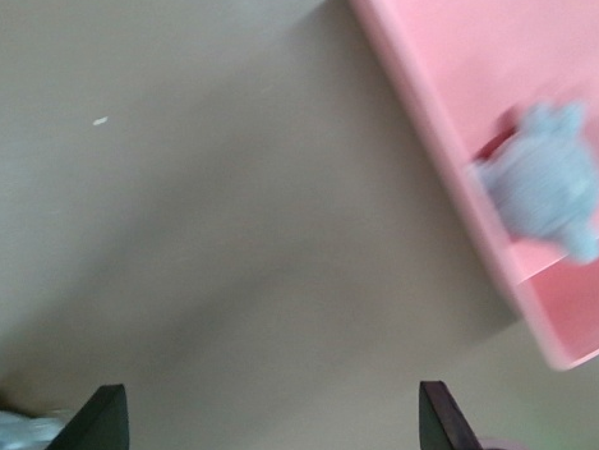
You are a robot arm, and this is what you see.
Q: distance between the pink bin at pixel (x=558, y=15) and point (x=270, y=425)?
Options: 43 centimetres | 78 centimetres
43 centimetres

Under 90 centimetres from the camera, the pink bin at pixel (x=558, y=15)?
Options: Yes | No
Yes

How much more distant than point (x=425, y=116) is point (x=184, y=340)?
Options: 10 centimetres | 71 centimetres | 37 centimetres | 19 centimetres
10 centimetres

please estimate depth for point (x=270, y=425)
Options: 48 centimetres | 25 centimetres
48 centimetres

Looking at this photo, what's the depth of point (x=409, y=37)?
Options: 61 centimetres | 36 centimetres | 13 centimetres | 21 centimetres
36 centimetres

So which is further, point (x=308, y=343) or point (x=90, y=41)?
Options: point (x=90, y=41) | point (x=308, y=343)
point (x=308, y=343)

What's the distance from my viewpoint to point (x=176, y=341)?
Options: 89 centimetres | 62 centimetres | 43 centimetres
43 centimetres

